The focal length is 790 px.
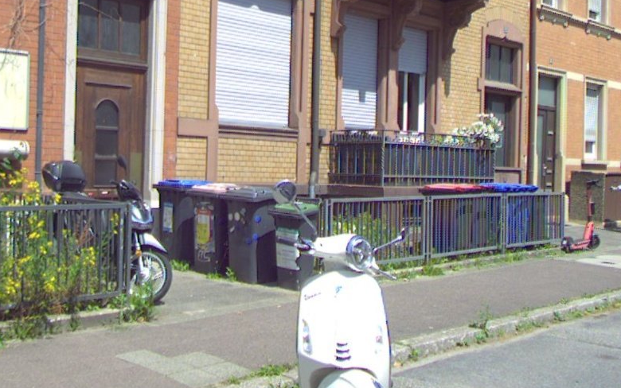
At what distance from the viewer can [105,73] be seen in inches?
389

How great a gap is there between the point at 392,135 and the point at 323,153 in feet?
6.06

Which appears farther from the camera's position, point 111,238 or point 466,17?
point 466,17

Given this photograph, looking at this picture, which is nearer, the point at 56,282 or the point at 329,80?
the point at 56,282

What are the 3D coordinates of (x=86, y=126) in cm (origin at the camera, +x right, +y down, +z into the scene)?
(-284, -83, 972)

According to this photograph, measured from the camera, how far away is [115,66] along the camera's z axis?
993cm

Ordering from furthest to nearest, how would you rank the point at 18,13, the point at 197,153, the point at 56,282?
the point at 197,153 > the point at 18,13 > the point at 56,282

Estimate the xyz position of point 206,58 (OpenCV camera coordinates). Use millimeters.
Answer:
(-1463, -1839, 10980)

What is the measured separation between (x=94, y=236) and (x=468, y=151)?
907 cm

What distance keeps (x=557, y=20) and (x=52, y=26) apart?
13.2 m

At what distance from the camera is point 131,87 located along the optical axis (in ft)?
33.5

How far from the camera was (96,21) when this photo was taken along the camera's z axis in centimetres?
977

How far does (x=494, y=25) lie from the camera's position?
1681 centimetres

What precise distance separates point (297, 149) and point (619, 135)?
12.2m

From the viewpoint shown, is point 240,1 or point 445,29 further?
point 445,29

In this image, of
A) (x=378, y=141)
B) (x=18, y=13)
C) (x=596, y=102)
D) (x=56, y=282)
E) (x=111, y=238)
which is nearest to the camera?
(x=56, y=282)

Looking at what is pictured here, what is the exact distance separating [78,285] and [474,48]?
11639 millimetres

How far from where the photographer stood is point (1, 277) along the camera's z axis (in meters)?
6.00

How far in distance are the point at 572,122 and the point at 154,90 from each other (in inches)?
487

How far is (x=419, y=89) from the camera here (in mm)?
15676

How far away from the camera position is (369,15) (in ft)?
45.9

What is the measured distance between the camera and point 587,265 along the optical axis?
39.5 ft

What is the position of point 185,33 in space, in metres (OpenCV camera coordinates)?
(-1.73, -2.12, 10.67)
